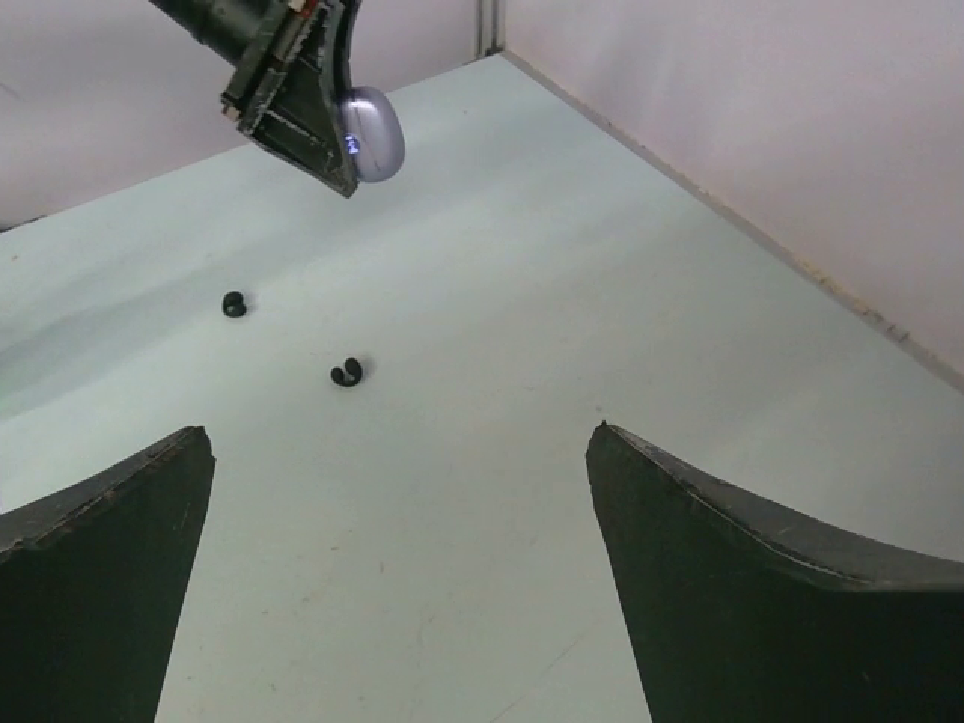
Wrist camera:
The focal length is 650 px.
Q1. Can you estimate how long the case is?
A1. about 0.061 m

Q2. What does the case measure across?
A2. about 0.037 m

